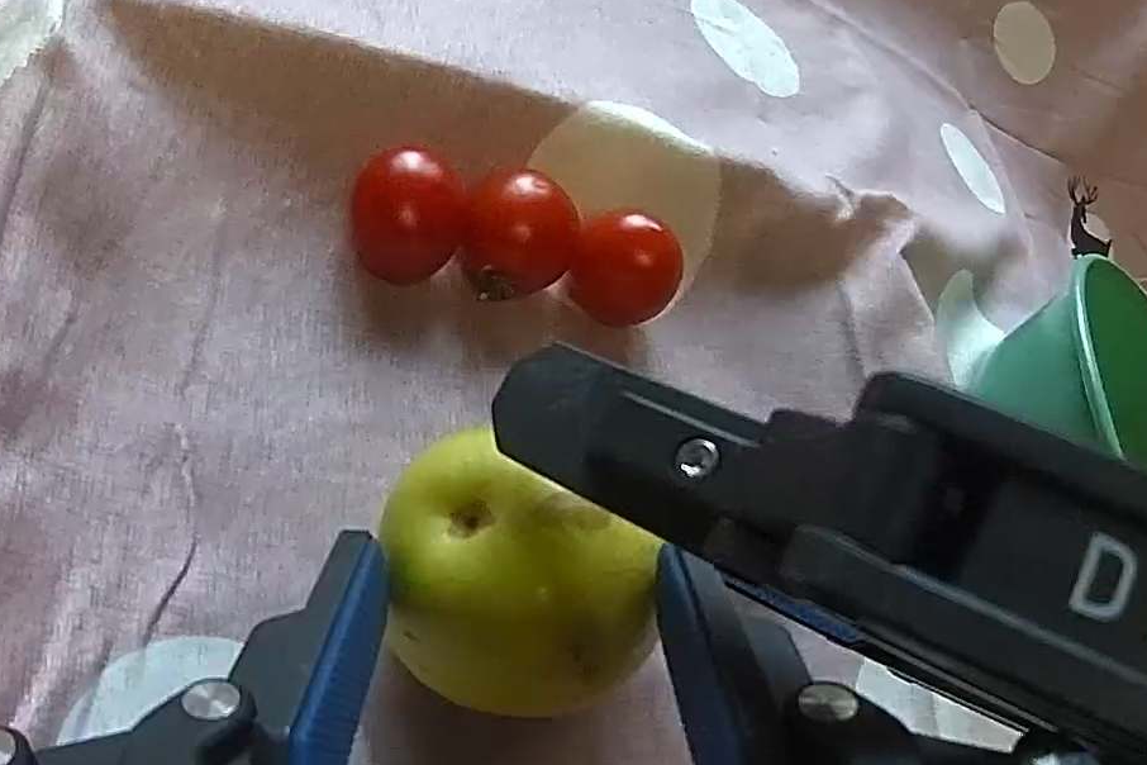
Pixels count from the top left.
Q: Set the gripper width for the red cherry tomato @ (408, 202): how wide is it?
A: 2.6 cm
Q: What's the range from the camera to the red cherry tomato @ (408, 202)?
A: 17.2 cm
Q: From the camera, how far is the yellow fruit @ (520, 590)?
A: 10.3 cm
